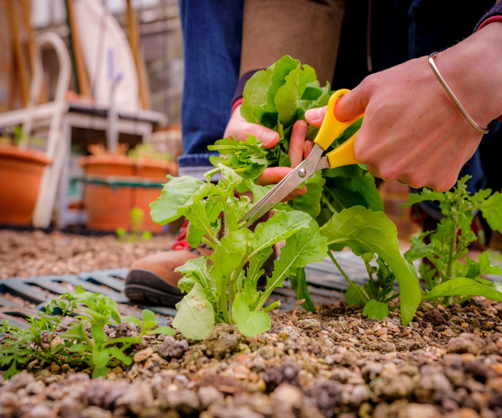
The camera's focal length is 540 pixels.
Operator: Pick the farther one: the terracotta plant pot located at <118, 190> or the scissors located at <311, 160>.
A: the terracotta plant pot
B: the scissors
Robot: A
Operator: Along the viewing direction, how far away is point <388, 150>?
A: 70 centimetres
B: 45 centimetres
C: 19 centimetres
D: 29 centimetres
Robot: B
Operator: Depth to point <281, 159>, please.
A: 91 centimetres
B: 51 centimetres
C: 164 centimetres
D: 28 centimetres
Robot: B
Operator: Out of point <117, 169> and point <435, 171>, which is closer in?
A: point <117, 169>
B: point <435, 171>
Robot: B
